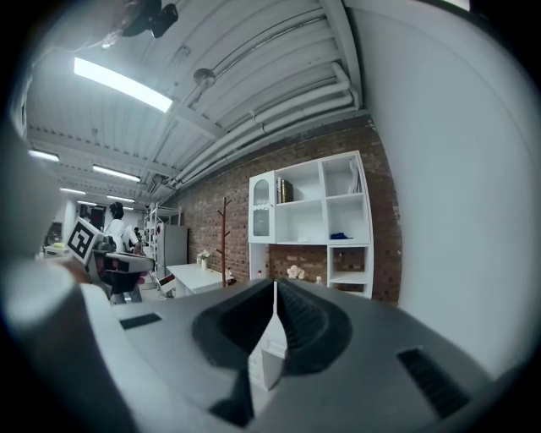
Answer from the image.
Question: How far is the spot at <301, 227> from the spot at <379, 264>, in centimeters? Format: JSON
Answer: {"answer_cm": 76.0}

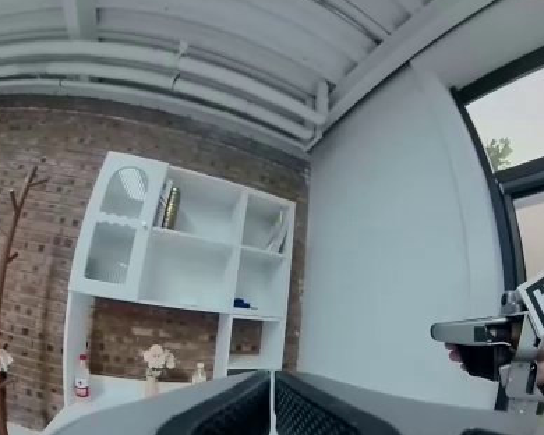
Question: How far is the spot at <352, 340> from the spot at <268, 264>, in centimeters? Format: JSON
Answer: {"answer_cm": 65.4}

